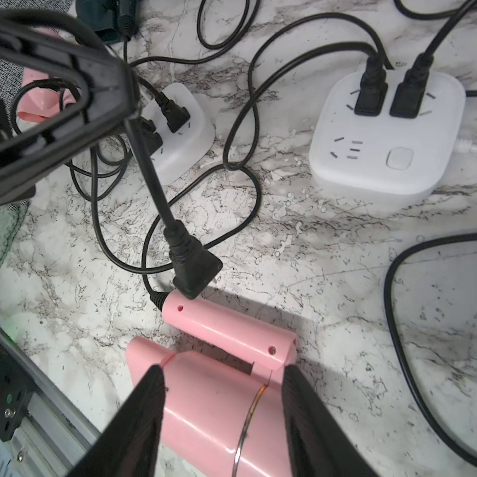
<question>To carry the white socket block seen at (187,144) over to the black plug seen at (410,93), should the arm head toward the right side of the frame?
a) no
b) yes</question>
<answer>b</answer>
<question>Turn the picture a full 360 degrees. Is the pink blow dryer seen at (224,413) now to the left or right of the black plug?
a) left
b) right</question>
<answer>a</answer>
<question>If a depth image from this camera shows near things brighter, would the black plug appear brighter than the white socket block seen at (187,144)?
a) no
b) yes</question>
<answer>b</answer>
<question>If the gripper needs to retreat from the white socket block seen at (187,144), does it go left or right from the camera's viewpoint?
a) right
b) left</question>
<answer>a</answer>
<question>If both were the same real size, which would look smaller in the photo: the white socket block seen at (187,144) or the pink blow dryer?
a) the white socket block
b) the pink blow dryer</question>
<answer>a</answer>
